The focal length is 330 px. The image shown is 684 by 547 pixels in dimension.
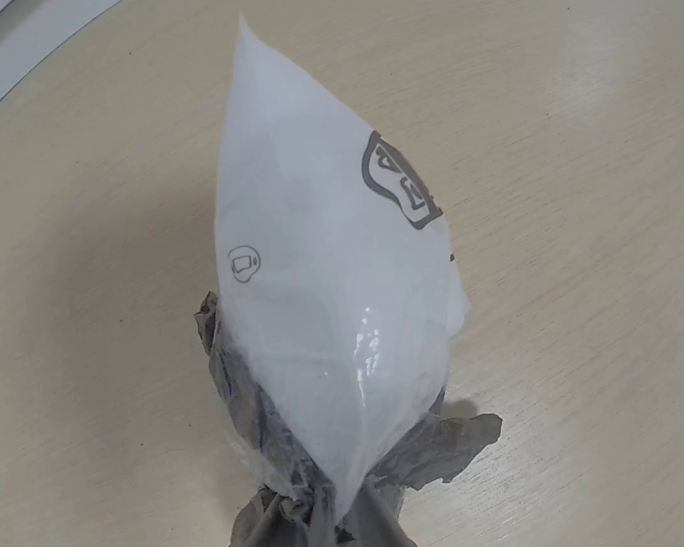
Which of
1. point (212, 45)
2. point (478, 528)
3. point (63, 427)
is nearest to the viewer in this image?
point (478, 528)

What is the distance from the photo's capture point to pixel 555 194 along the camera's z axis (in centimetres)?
14.8

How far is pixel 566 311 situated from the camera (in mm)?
132

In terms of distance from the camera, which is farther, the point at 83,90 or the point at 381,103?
the point at 83,90

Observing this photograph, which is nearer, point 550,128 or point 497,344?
point 497,344

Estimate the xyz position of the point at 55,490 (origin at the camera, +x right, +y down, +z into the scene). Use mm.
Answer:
(-164, 121, 124)

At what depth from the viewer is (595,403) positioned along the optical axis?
12.0 centimetres

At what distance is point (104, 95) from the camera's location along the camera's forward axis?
0.205 meters

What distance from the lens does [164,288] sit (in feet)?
0.497

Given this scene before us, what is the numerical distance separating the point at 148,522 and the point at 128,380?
0.072m

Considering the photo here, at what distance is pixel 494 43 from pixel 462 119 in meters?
0.076

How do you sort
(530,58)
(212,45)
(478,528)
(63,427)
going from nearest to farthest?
1. (478,528)
2. (63,427)
3. (530,58)
4. (212,45)

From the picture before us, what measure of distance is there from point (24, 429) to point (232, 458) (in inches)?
5.81

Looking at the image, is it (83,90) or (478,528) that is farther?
(83,90)

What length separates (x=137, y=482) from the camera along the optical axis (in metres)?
0.125

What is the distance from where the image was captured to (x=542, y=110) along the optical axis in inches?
6.40

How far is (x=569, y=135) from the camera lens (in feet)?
0.515

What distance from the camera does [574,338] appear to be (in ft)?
0.421

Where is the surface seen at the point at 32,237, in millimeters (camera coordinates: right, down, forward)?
(-212, -30, 174)

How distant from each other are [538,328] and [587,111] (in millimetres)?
136

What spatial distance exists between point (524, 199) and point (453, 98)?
0.068 meters

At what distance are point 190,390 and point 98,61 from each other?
0.298 metres

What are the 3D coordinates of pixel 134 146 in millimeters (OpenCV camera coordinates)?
(-130, -84, 182)
